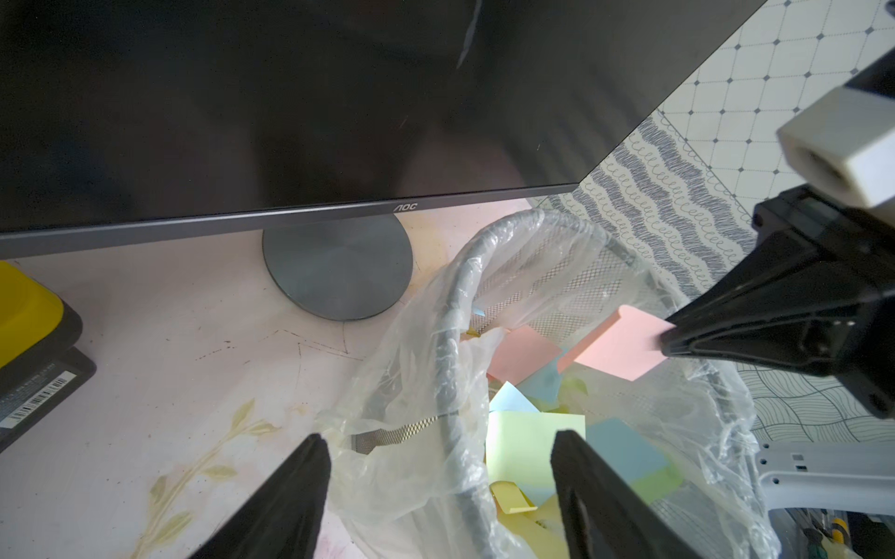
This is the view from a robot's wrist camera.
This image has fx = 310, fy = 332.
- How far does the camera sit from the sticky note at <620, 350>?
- 7.8 inches
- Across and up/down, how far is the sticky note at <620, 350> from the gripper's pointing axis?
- Right by 4.4 inches and down by 1.7 inches
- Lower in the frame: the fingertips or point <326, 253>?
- The fingertips
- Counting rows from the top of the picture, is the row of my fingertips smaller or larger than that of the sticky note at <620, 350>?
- Larger
